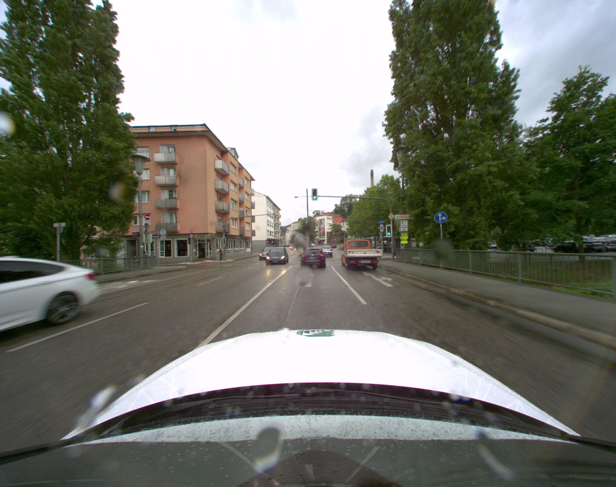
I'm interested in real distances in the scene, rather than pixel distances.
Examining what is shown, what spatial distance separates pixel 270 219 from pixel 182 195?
4392cm

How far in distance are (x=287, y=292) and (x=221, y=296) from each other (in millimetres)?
1998

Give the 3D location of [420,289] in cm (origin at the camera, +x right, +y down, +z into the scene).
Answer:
(361, 155, 770)

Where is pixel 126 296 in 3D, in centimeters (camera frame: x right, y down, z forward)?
(-611, 177, 758)

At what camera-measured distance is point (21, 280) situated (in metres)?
4.27

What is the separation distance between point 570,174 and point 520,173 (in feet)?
24.2

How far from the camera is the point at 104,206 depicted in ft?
60.5

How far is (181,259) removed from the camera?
29.6 meters

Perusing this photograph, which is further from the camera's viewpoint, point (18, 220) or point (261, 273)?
point (18, 220)

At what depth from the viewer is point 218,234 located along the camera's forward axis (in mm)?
32834

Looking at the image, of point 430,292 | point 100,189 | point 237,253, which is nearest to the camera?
point 430,292

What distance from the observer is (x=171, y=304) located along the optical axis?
641 cm

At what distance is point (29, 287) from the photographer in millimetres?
4381

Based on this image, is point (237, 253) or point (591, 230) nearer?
point (591, 230)

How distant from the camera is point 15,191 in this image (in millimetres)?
15425

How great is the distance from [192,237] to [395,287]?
28.2 metres

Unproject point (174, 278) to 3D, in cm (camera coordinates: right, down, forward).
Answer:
(-739, 193, 1232)

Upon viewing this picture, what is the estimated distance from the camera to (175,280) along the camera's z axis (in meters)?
11.7

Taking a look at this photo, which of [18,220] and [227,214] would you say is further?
[227,214]

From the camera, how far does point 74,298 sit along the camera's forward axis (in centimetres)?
522

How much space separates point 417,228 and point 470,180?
484cm

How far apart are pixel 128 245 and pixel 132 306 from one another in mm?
30686

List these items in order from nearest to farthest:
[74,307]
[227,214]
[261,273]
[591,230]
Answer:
[74,307] < [261,273] < [591,230] < [227,214]
